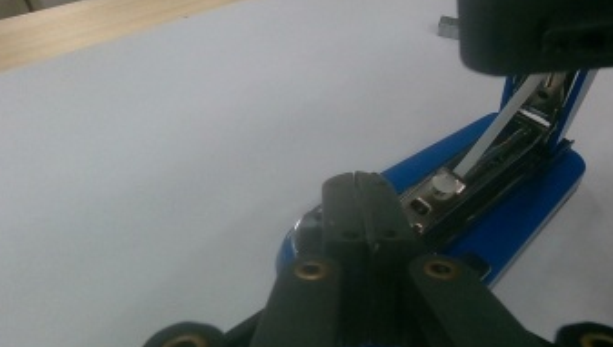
In three-dimensional space, how far apart are the surface at 110,0 and the surface at 412,242? Measure in m. No need to be exact. Reply in plain English.

Somewhere around 0.32 meters.

From the camera's point of view, which is nearer: the surface at 110,0 or the surface at 71,169? Reply in plain English.

The surface at 71,169 sits closer.

I'm wondering how far the surface at 257,211 is from the surface at 428,286. Measure in m. No need to be exact. Reply in plain English.

They're about 0.10 meters apart.

Distance of the surface at 546,237 relative to the surface at 71,169? Measure in m. No need to be exact. Reply in plain English.

Roughly 0.19 meters in a straight line.

Need depth of the surface at 412,242 from the camera. Measure in m. No need to be exact. Reply in plain English.

Roughly 0.08 meters from the viewpoint.

